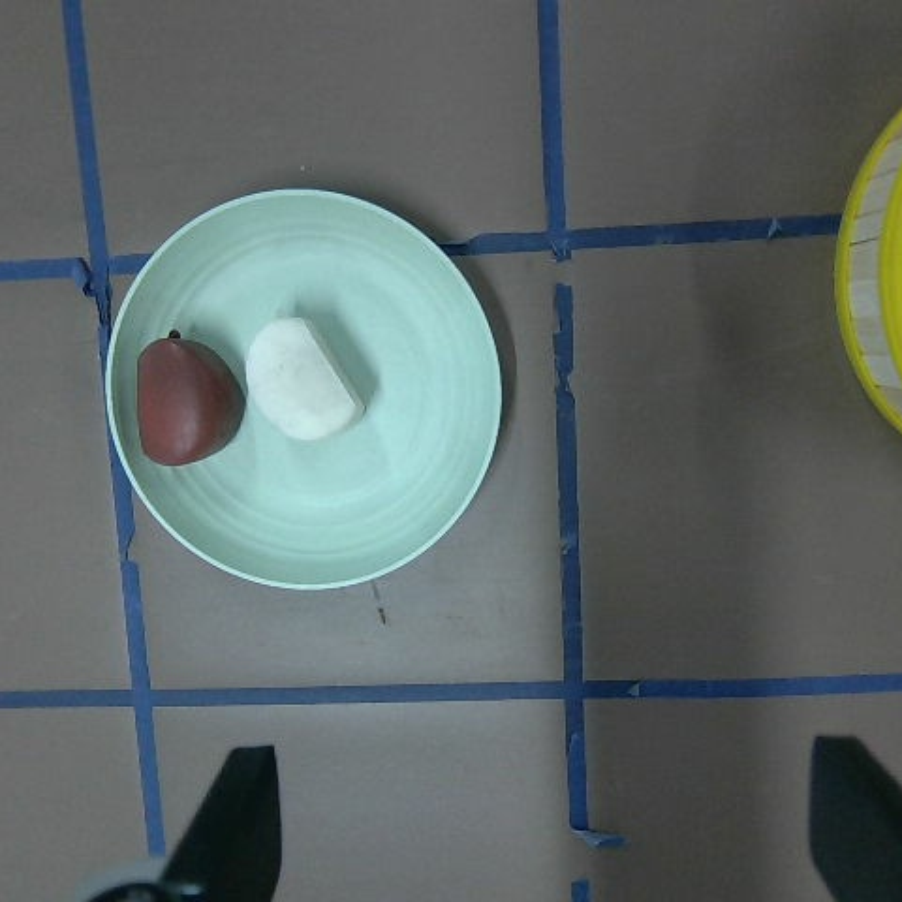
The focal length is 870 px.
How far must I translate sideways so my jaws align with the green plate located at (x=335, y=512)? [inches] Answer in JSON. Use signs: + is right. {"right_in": -3.4}
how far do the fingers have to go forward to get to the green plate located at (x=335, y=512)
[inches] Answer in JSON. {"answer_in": 12.0}
